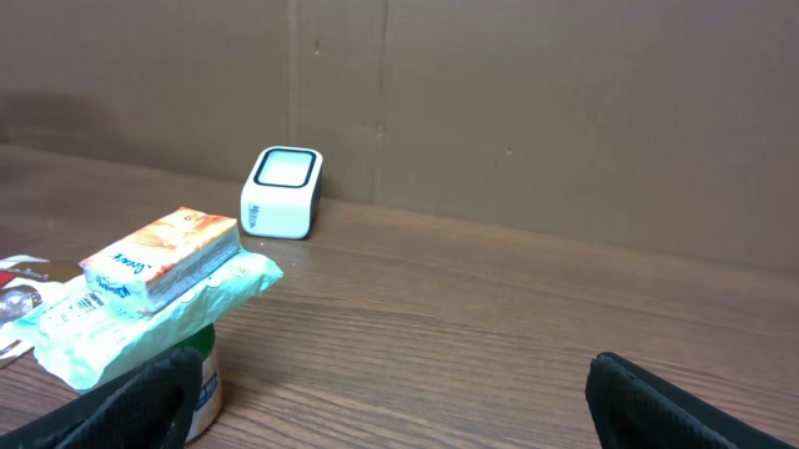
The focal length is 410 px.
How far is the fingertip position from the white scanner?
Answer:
17.4 inches
